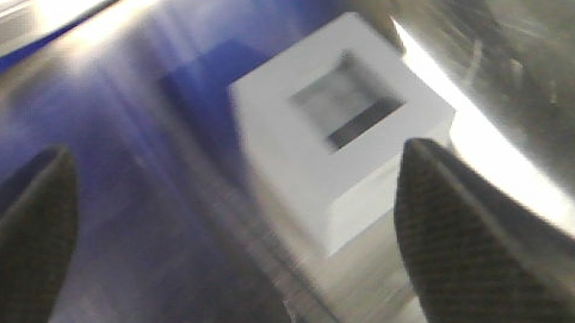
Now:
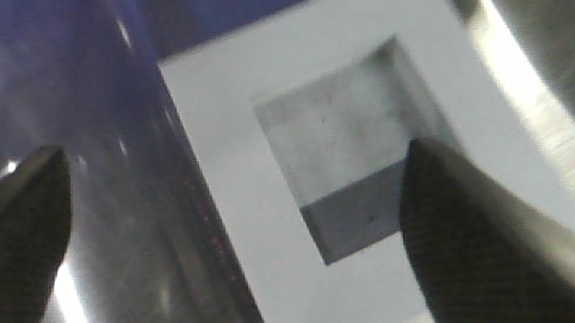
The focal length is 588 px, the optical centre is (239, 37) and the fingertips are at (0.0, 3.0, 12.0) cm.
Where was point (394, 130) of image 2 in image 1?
[358, 96]
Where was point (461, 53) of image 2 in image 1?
[384, 50]
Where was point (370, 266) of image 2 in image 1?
[358, 144]
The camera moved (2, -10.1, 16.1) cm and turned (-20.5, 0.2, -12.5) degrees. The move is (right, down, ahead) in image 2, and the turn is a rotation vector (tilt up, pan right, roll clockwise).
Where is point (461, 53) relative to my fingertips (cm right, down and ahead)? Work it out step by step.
Same point in image 1: (384, 50)
Lens distortion: small
Without the rotation = (384, 50) rotated by (20.5, -0.2, 12.5) degrees = (406, -133)
Disparity in y = -133 - 53 = -186 px
Pixels from centre = -133 - 37 = -170 px
Depth = (focal length * move down - pixels from centre * move ahead) / disparity = (588 * (-10.1) - (-170) * 16.1) / (-186) = (-5938.8 - (-2737)) / (-186) = -3201.8 / (-186) = 17.2 cm
Right of the camera = (x - centre x) * depth / focal length = (461 - 239) * 17.2 / 588 = 6.5 cm
Down from the camera = (y - centre y) * depth / focal length = (53 - 37) * 17.2 / 588 = 0.5 cm
From the fingertips = (right, down, depth) - fingertips = (6.5, 0.5, 17.2) - (0.0, 3.0, 12.0) = (6.5, -2.5, 5.2) cm
Between the fingers? no
